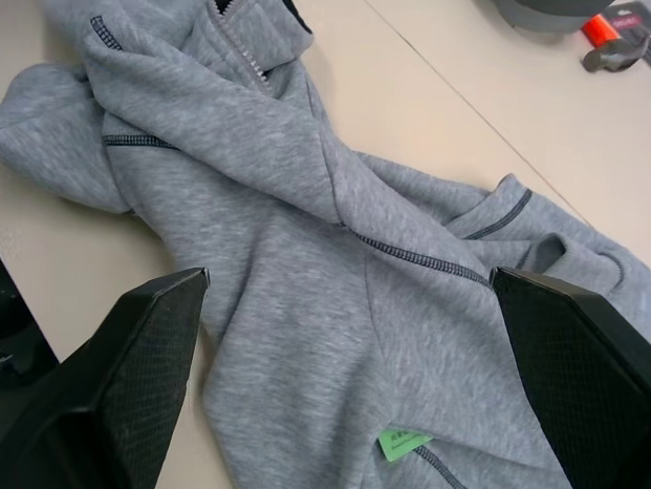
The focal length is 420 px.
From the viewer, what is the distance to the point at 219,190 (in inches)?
8.78

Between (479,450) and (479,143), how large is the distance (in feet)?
0.860

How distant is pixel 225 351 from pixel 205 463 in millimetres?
66

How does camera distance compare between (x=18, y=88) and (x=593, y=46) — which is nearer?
(x=18, y=88)

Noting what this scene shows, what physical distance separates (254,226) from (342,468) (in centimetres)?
12.7

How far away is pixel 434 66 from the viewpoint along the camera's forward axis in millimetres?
413

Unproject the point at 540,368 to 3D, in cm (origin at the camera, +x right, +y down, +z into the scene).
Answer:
(4.2, 2.4, 8.1)

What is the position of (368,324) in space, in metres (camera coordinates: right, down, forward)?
(0.022, 0.042, 0.218)

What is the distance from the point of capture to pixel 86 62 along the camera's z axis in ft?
0.703

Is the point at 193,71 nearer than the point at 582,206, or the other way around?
the point at 193,71

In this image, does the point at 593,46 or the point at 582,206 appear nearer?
the point at 582,206

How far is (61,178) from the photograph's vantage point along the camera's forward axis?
0.223 metres

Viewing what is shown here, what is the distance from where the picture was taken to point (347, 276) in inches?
8.90

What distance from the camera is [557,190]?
1.238 feet

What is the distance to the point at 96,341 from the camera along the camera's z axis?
64mm

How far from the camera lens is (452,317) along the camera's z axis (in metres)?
0.230

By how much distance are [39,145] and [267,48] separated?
157mm

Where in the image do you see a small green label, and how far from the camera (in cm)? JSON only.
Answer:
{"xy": [404, 444], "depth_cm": 22.2}
